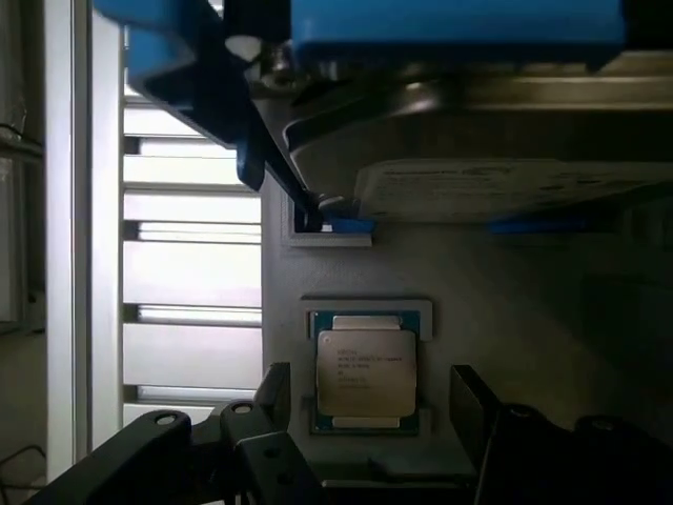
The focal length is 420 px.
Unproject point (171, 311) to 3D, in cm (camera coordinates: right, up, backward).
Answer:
(-7.9, -2.6, -19.9)

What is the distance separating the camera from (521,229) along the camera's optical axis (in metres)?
0.175

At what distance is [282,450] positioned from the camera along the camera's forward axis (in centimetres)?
8.2

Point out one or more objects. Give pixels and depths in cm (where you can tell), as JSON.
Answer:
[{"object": "cpu", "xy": [367, 368], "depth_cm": 17.4}, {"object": "hard drive", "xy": [473, 169]}]

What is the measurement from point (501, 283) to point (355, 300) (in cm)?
6.6

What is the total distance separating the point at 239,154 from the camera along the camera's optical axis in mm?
57

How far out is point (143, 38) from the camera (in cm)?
3.7

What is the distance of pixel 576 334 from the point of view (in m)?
0.185

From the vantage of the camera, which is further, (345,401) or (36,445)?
(36,445)

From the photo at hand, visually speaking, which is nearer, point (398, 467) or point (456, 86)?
point (456, 86)

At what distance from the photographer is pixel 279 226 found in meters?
0.187

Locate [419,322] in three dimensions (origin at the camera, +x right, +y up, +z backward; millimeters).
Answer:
(36, -28, -178)

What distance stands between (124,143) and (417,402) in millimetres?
181

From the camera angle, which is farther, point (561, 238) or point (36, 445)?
point (36, 445)

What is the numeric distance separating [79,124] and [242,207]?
3.44 inches

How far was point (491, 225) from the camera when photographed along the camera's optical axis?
0.183 meters

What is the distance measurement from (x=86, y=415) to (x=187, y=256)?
0.308ft

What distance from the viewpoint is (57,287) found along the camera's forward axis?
0.640ft
